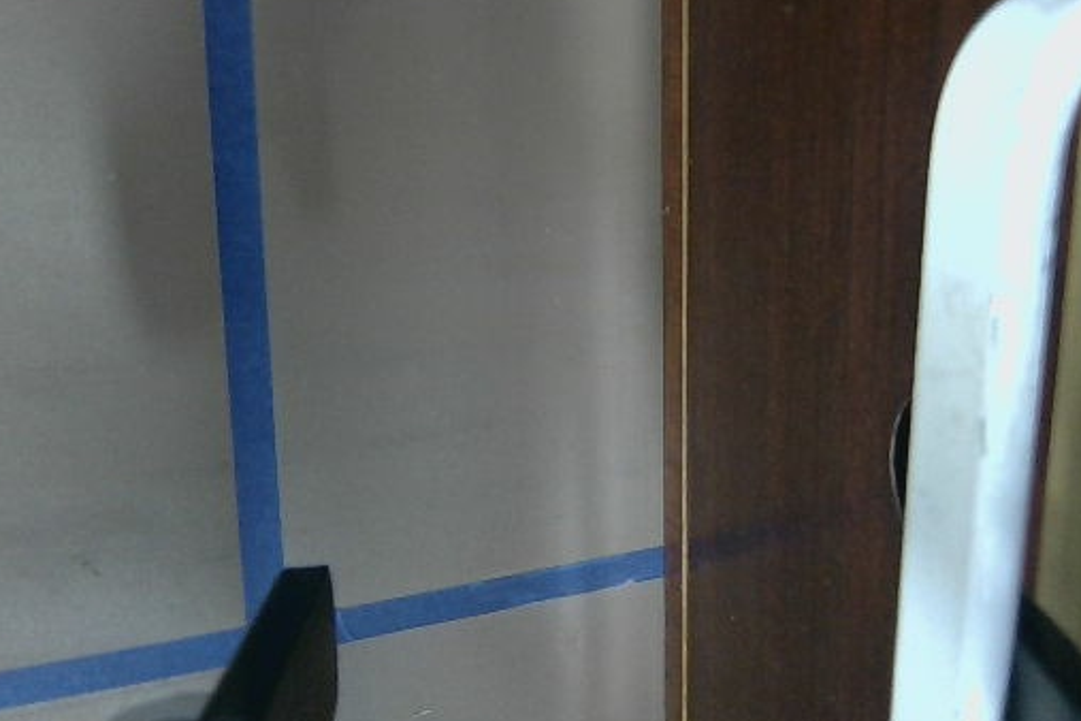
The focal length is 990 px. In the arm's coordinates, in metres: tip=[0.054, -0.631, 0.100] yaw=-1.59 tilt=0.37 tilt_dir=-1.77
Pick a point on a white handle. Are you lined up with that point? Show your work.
White handle: pixel (1022, 73)
Spot straight below the gripper: (457, 386)
Offset right in the picture ~ 0.034 m
Offset up in the picture ~ 0.081 m
Picture right, in the arm's axes = (cos(yaw), sin(yaw)) = (cos(-1.59), sin(-1.59)) = (-0.019, -1.000)
Picture up, in the arm's axes = (-sin(yaw), cos(yaw)) = (1.000, -0.019)
Move = offset right * picture right + offset up * picture up = 0.034 * (-0.019, -1.000) + 0.081 * (1.000, -0.019) = (0.080, -0.036) m
New position = tip + move = (0.054, -0.631) + (0.080, -0.036) = (0.134, -0.667) m
Length of the move = sqrt(0.080**2 + (-0.036)**2) = 0.088 m
Lined up (within 0.02 m)? 0.088 >= 0.02, so no
